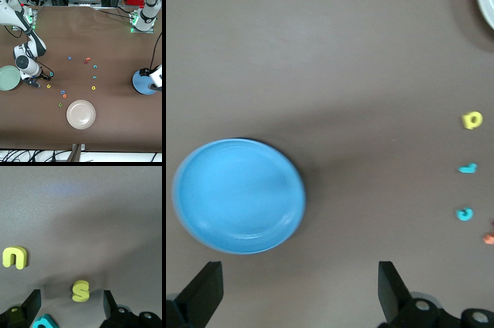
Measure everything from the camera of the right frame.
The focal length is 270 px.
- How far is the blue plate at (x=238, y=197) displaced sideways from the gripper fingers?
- The side-to-side move that centers the gripper on the blue plate at (x=238, y=197) is 12.0 centimeters left.
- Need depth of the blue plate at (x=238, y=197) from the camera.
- Relative to the camera, the blue plate at (x=238, y=197) sits at a depth of 43.1 centimeters.
